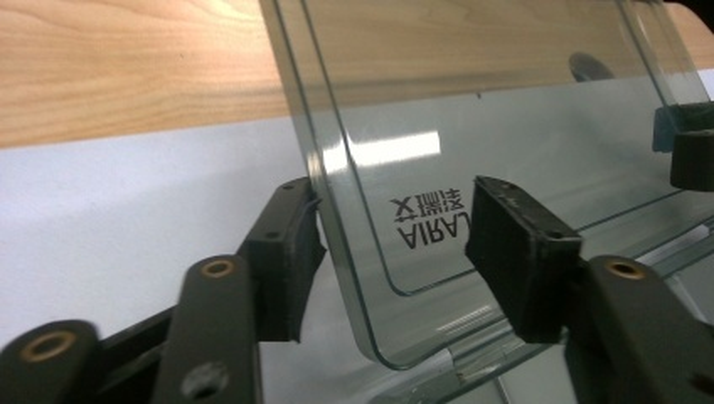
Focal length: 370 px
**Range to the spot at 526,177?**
approx. 172 mm

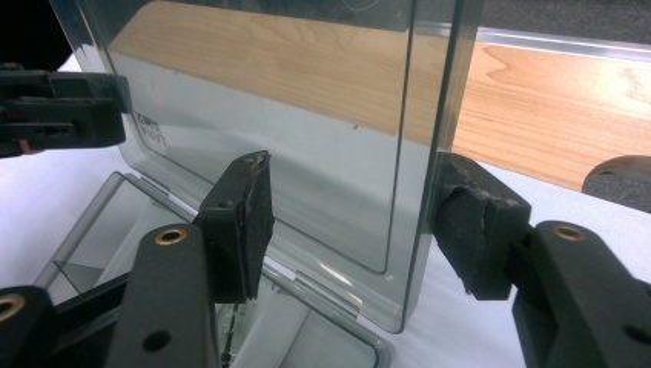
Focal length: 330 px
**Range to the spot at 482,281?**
approx. 78 mm

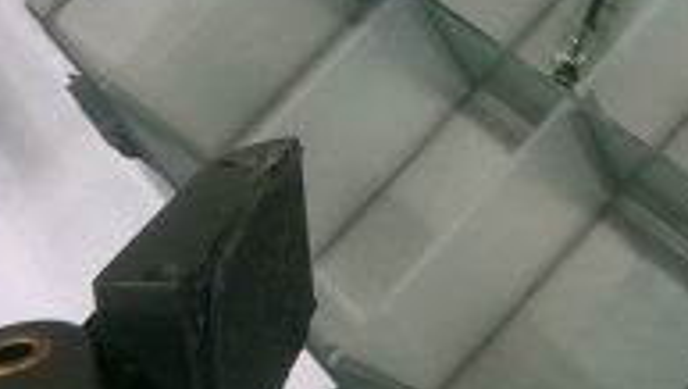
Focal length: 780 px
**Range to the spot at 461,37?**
approx. 166 mm

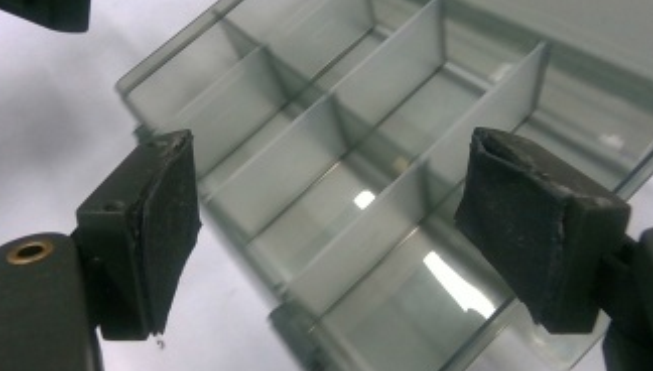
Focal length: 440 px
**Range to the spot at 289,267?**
approx. 188 mm

